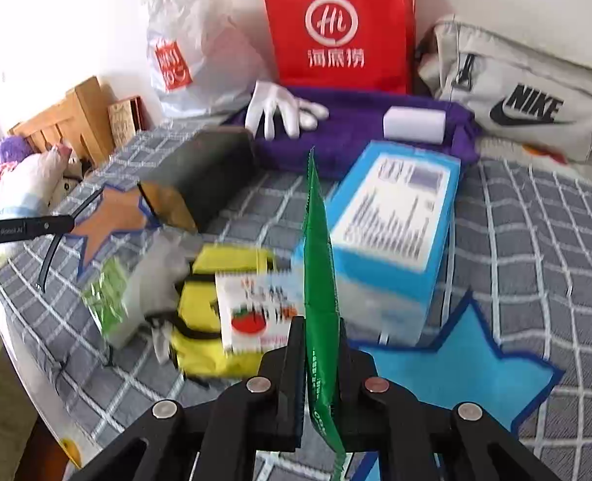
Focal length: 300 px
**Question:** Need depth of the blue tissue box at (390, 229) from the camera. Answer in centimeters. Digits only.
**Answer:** 18.9

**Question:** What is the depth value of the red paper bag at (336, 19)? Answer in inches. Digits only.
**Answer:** 14.5

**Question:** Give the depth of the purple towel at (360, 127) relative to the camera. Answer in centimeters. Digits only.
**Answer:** 40.7

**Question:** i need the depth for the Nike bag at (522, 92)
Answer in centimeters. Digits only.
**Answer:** 30.1

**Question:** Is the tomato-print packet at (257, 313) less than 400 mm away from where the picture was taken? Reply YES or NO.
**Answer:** YES

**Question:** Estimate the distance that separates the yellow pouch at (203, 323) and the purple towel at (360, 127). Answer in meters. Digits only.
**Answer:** 0.340

